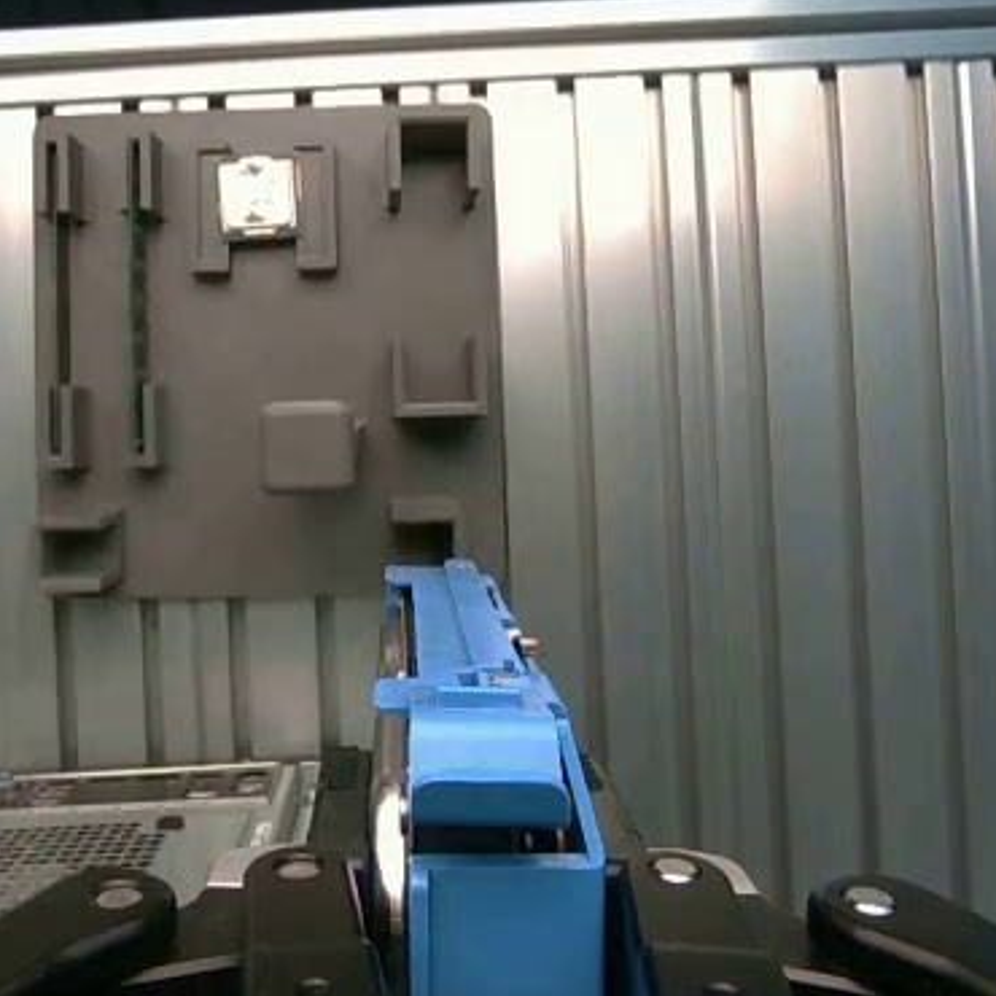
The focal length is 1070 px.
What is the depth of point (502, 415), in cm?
47.7
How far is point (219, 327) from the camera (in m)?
0.48
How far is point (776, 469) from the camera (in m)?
0.48
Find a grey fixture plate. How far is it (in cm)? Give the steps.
Position in the image: (267, 362)
Endpoints: (261, 110), (273, 597)
Size in the image = sqrt((273 - 261)^2 + (597 - 110)^2) = 487 px
Physical size ≈ 21.8 cm
Distance from the camera = focal length * physical size / size in the image = 1070 * 21.8 / 487 = 47.9 cm
